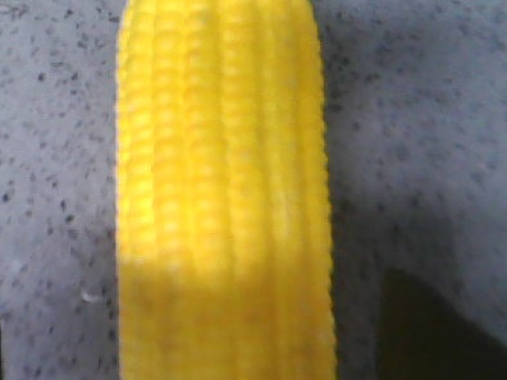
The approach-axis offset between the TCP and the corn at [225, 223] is 0.02 metres.
